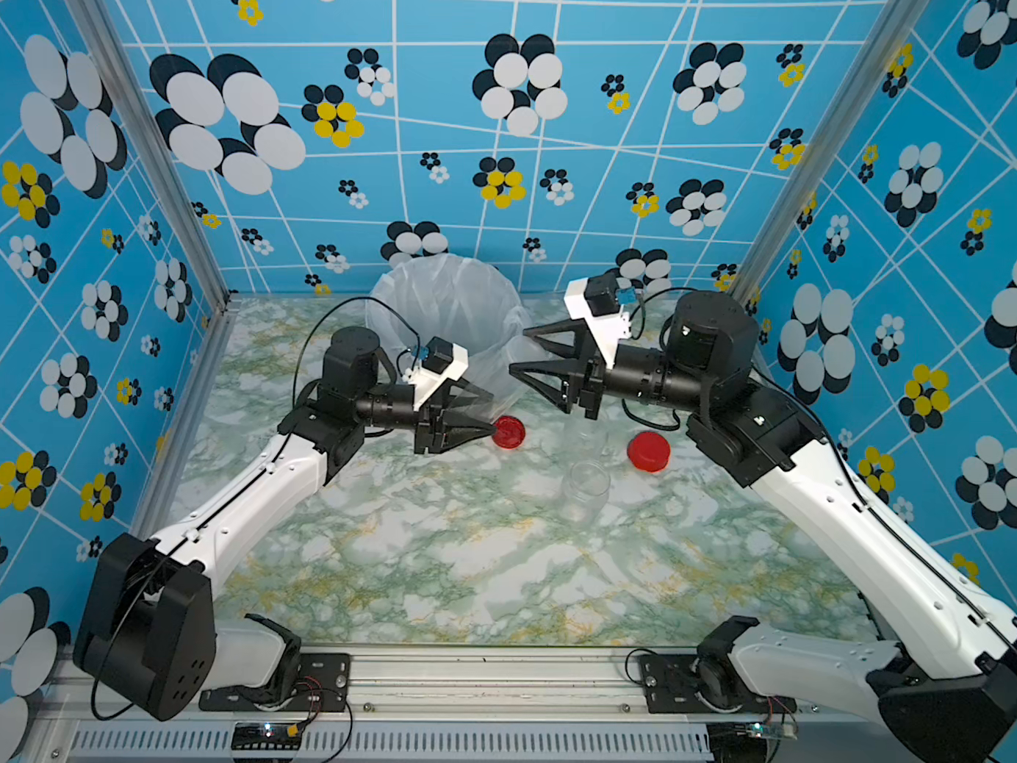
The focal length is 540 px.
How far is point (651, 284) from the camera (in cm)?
124.9
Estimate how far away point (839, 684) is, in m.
0.505
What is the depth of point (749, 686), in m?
0.622
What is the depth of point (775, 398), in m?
0.500
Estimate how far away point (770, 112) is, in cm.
93.3
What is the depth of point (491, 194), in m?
1.071
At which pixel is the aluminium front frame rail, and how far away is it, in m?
(402, 706), 0.741 m
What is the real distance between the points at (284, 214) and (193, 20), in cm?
36.4
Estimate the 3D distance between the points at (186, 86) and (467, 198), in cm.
52.9
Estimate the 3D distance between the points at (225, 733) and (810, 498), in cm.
75.9
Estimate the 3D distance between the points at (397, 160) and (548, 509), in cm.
68.5
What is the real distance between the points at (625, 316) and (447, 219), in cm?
65.6
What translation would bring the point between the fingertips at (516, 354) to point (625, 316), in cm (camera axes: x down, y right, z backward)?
-3.9, 9.7, 8.2
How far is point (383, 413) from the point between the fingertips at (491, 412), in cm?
14.2
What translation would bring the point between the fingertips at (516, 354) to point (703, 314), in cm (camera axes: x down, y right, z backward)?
-3.8, 15.2, 12.6
